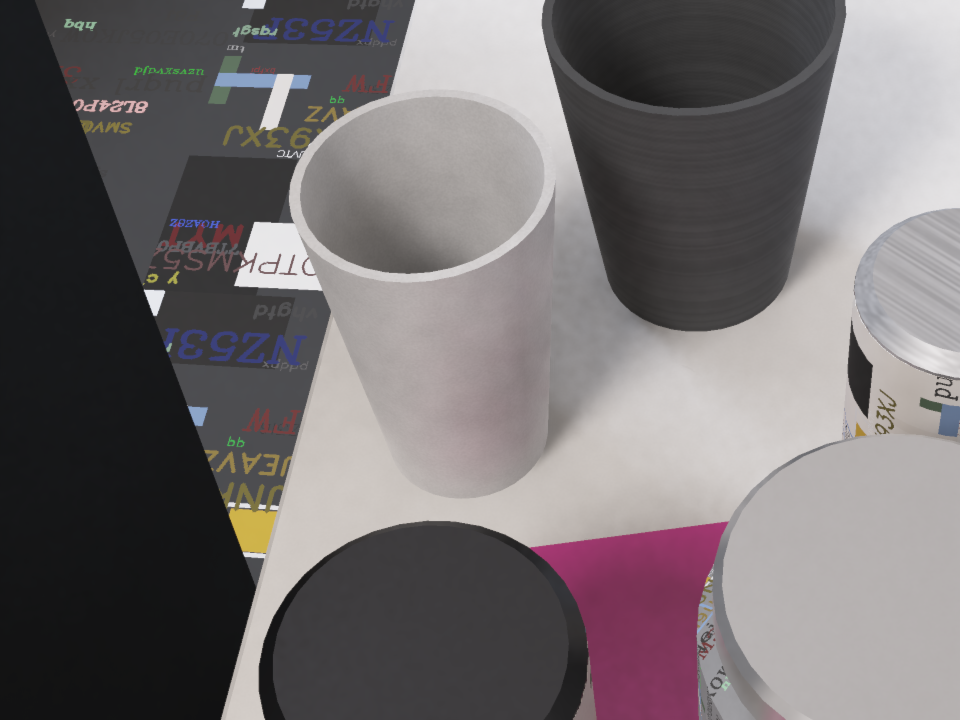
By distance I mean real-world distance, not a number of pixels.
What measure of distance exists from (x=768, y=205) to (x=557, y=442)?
0.10 meters

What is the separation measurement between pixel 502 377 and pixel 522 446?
43 mm

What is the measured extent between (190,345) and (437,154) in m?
0.94

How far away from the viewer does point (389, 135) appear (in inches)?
20.46

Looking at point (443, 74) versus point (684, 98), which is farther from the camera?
point (443, 74)

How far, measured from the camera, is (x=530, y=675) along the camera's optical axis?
39.5 cm

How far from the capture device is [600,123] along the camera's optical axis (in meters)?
0.52

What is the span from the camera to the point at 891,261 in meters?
0.43

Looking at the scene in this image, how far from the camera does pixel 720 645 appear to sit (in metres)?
0.37

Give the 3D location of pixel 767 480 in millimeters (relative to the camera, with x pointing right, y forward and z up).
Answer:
(60, 382, -25)

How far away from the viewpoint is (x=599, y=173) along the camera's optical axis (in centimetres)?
54.6

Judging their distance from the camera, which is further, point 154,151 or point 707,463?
point 154,151

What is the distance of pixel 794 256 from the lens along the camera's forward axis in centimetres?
61.1

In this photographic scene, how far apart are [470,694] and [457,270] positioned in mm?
122

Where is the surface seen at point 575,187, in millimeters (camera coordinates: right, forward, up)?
(34, 643, 61)

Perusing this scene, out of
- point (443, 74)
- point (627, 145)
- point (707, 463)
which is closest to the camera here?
point (627, 145)

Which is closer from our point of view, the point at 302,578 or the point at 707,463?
the point at 302,578

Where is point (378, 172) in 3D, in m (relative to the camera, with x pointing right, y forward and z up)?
(-0.029, 0.526, 0.054)

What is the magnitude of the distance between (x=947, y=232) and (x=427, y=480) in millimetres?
193

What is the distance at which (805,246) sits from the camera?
61.4 cm

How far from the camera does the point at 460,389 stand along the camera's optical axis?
0.51 metres

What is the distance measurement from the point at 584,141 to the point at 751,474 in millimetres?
114

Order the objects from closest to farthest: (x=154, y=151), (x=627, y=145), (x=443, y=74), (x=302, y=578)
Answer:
(x=302, y=578), (x=627, y=145), (x=443, y=74), (x=154, y=151)
